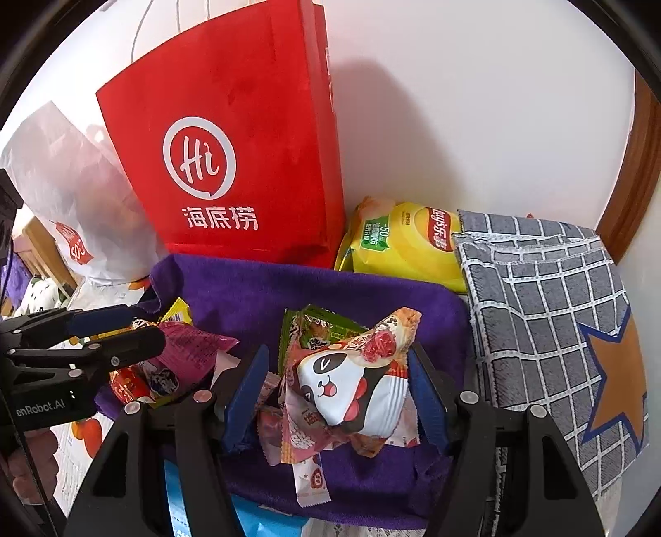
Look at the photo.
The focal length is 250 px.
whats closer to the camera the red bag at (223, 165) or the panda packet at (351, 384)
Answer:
the panda packet
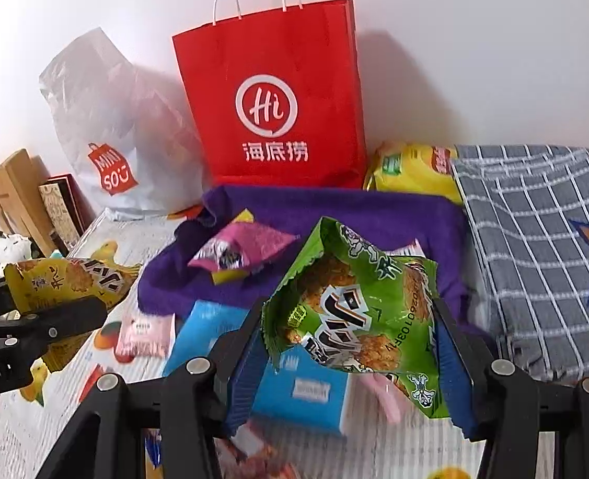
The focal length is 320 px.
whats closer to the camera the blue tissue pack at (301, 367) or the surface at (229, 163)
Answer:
the blue tissue pack at (301, 367)
